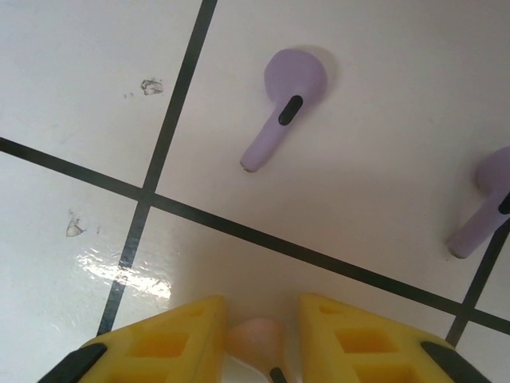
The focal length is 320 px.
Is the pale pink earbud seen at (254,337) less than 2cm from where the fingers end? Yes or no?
yes
